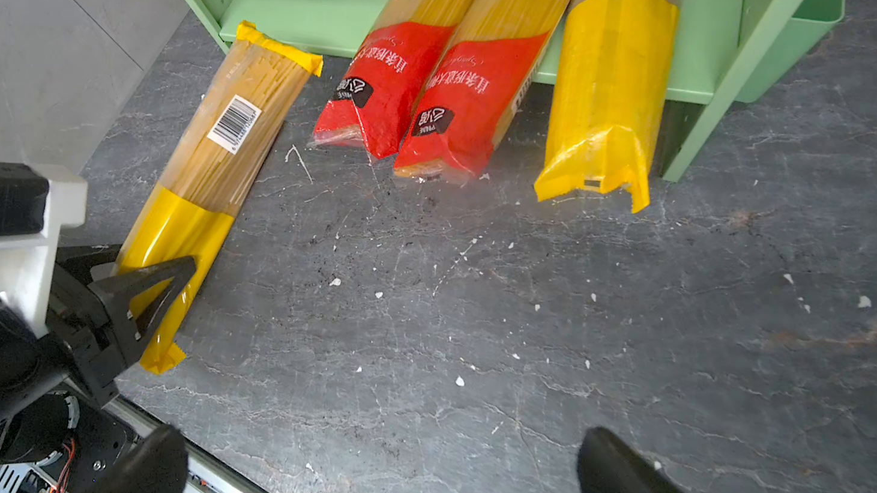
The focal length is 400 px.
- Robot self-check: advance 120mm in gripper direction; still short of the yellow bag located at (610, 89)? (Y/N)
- Y
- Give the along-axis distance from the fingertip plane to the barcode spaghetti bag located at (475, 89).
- Around 241mm to go.
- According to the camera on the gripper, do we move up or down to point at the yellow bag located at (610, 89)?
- In the picture, up.
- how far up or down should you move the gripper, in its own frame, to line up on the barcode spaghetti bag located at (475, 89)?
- Move the gripper 32mm up.
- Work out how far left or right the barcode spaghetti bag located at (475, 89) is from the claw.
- Should be 62mm to the right.
